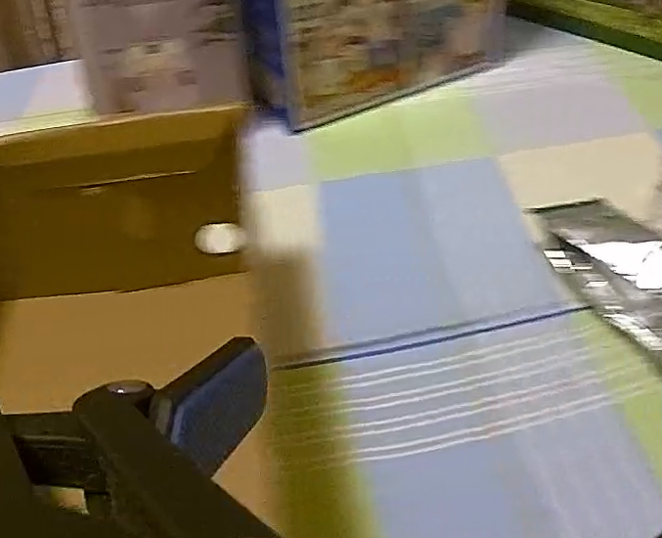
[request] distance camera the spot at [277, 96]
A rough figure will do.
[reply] 0.61 m
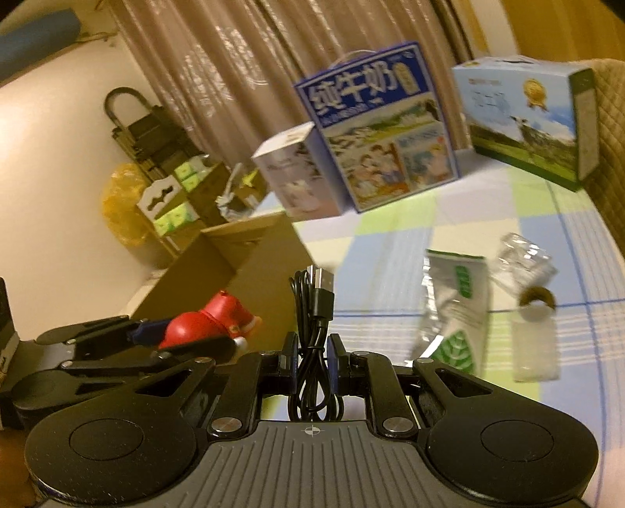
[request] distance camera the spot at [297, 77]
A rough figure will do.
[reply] 1.28 m
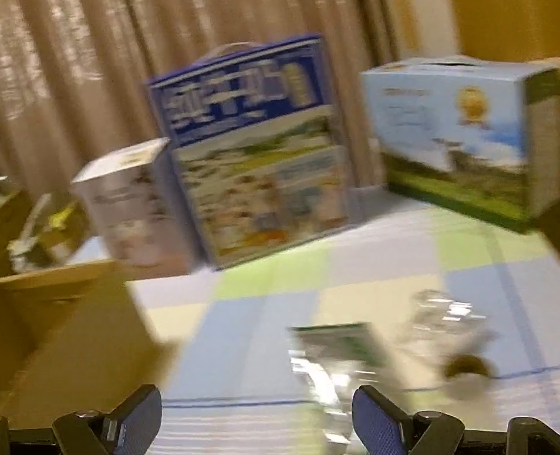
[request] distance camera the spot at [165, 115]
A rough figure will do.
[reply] 0.53 m
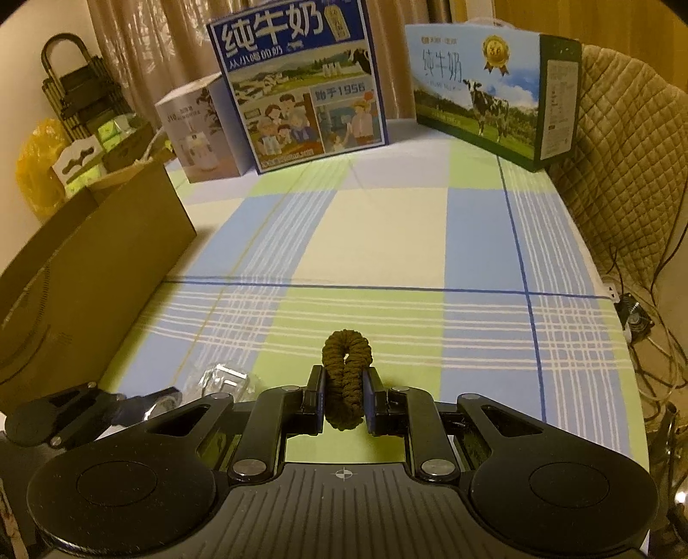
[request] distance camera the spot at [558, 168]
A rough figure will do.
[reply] 0.48 m
